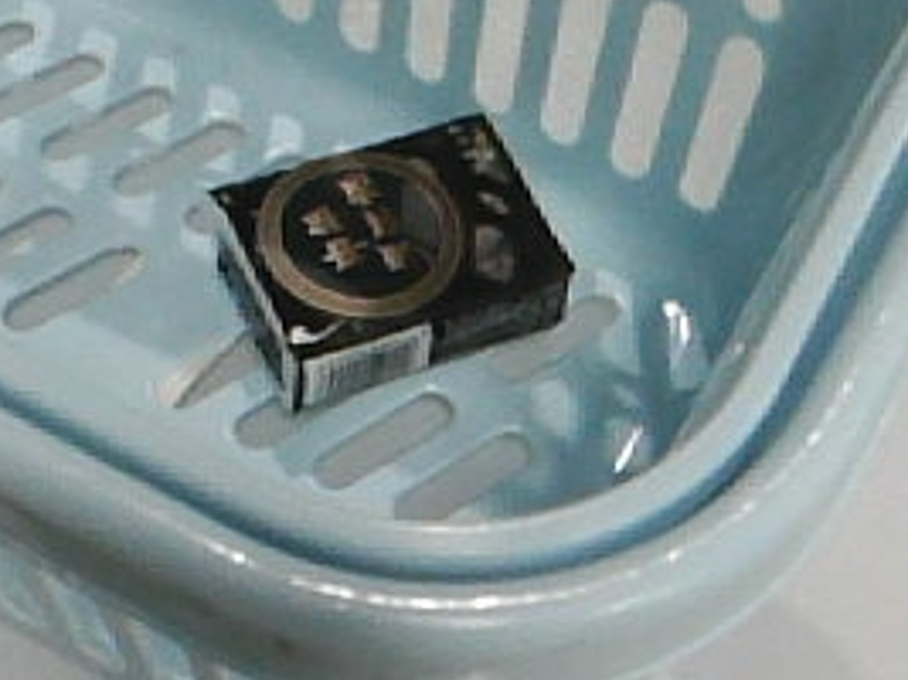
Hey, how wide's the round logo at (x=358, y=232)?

Around 4.8 centimeters across.

